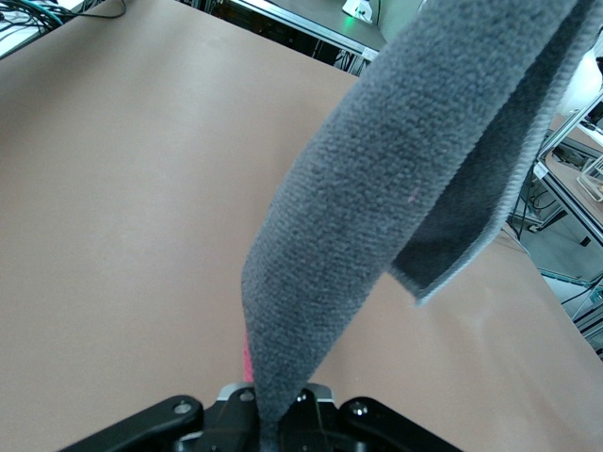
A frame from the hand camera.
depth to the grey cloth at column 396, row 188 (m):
0.089
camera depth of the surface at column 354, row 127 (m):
0.089
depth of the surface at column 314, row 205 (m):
0.095
